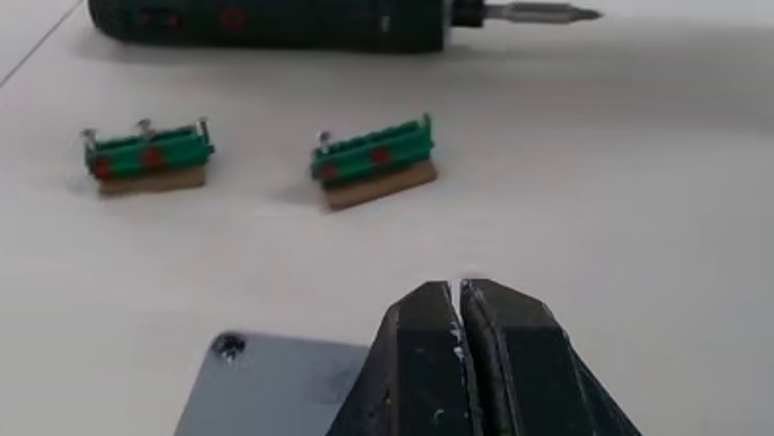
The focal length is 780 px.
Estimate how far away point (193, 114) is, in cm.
34.0
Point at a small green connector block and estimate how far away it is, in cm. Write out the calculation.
Position in the image: (156, 160)
Edges: (87, 160), (212, 150)
Size in the image = √((212 − 87)² + (160 − 150)²) = 125 px
Actual size ≈ 4.8 cm
Depth = focal length × actual size ÷ size in the image = 780 × 4.8 ÷ 125 = 30.0 cm
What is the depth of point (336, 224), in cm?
28.8
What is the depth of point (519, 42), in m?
0.370
